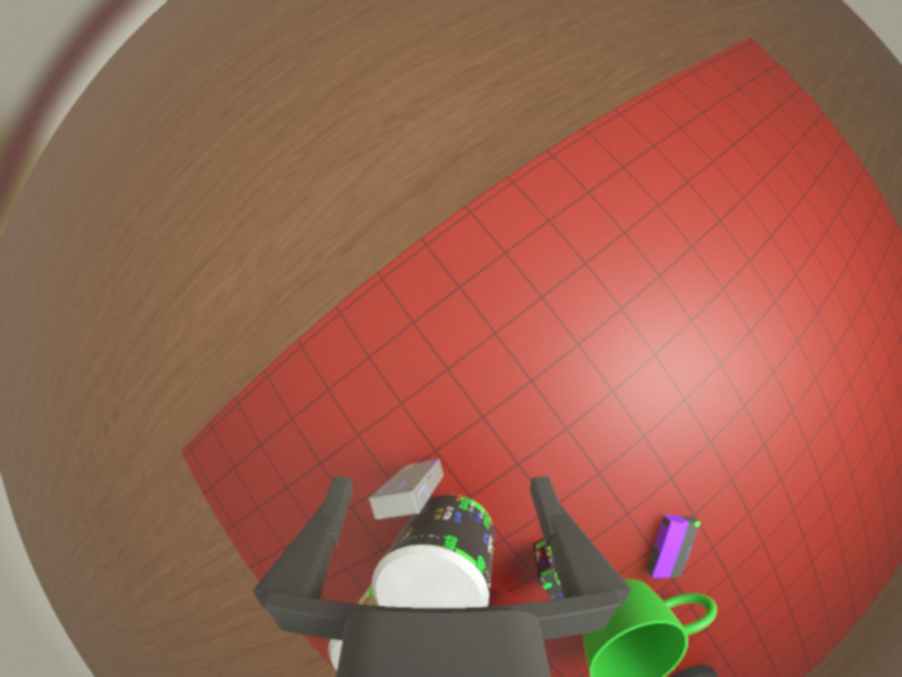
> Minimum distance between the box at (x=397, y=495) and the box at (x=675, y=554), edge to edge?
8.0 inches
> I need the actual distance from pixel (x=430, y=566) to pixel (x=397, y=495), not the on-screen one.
1.9 inches
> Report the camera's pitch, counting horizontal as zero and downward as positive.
80°
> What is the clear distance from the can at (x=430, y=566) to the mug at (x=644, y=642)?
4.2 inches
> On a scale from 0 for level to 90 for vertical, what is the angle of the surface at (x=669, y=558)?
0°
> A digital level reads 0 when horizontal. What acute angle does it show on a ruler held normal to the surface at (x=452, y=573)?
90°
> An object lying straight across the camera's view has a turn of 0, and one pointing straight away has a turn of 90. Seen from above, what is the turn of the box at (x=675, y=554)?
80°
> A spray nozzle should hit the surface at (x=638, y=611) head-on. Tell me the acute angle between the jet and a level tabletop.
2°
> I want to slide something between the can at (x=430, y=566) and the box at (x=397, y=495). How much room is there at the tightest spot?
0.6 inches
